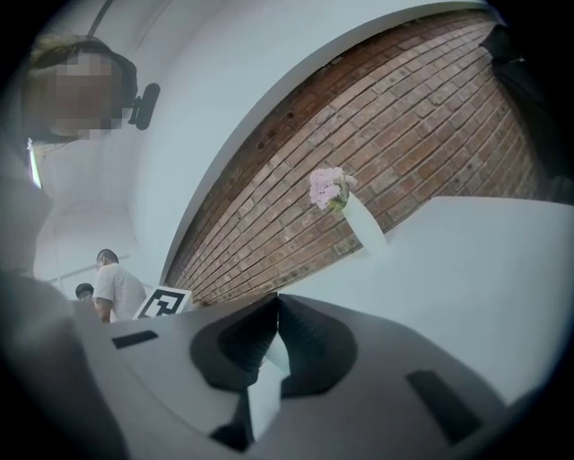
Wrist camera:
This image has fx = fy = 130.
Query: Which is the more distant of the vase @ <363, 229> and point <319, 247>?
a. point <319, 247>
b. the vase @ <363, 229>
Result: a.
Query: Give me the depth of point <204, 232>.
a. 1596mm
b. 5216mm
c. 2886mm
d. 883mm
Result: d.
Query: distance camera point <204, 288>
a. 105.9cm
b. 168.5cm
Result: a.
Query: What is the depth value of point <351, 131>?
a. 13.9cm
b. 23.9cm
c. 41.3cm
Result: c.
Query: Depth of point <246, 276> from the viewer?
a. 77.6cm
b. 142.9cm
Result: a.
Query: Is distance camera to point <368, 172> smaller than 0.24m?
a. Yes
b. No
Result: b.
